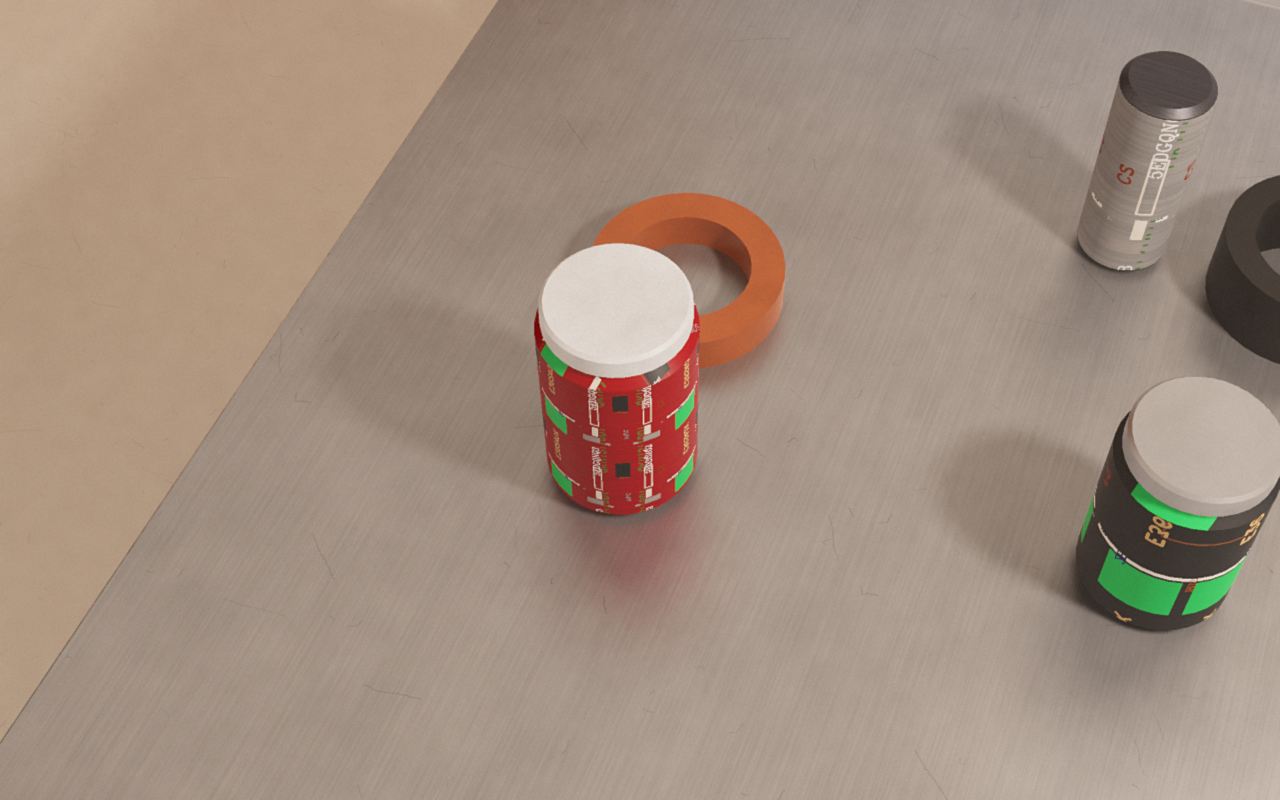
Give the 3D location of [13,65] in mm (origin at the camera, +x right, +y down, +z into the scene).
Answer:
(-741, -396, 2090)

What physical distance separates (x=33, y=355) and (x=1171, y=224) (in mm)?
1237

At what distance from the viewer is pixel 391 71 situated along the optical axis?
2074mm

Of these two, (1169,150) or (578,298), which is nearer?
(578,298)

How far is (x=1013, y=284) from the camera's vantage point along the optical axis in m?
1.052

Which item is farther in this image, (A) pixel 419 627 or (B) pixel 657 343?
(A) pixel 419 627

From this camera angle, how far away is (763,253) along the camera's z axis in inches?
40.84

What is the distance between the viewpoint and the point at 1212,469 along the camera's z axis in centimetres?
82.5

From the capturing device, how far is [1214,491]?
0.818 metres

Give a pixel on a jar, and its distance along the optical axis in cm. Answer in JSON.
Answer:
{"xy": [618, 377], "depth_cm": 86.0}

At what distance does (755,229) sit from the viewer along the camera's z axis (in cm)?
104.9

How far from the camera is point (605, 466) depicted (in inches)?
36.12

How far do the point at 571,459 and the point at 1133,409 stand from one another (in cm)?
28.5

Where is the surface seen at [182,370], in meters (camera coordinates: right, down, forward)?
(-0.471, -0.030, 1.819)

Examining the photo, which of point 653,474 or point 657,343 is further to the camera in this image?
point 653,474

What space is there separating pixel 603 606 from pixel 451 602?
80 millimetres

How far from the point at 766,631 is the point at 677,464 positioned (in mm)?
100

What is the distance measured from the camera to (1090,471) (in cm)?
97.3
